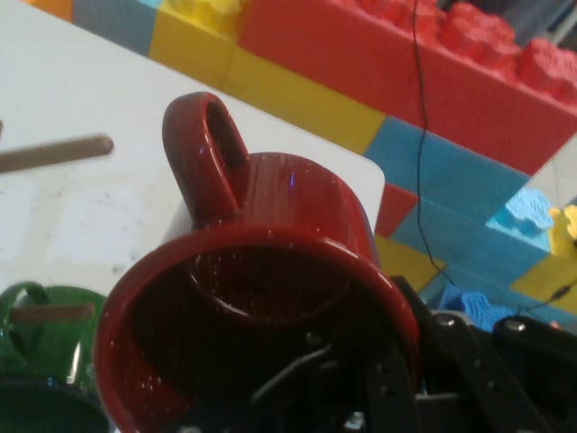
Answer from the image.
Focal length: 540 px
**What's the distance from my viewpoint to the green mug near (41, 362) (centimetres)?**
Somewhere near 31.4 centimetres.

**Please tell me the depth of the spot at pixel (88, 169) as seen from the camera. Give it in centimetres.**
It's roughly 56.9 centimetres from the lens.

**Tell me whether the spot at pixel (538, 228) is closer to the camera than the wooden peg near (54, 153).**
no

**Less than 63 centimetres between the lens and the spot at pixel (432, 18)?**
no

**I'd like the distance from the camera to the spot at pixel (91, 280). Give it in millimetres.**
496 millimetres.

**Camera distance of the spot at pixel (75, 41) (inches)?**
It's about 26.6 inches away.

